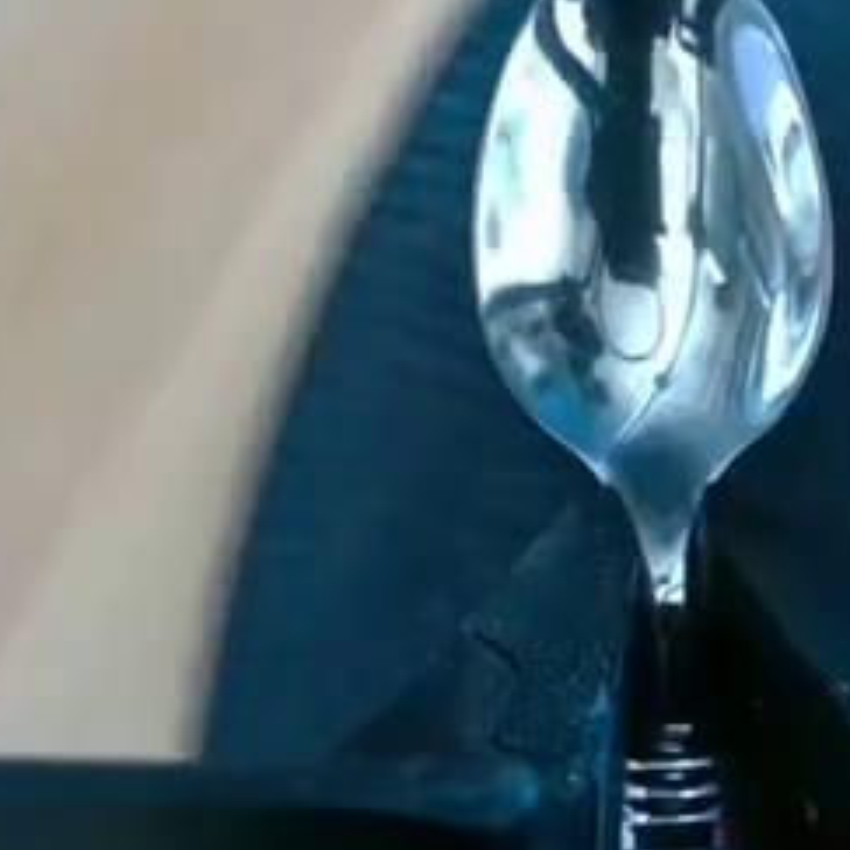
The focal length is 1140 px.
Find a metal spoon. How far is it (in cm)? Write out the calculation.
Pixel: (652, 183)
Opposite edges: (527, 408), (810, 361)
Size in pixels = sqrt((810 - 527)^2 + (408 - 361)^2) = 287 px
Real size: about 2.6 cm
Depth = focal length * real size / size in pixels = 1140 * 2.6 / 287 = 10.3 cm
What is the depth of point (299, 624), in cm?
12.3
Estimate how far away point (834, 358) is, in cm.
11.7
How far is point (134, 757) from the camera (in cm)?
12.7
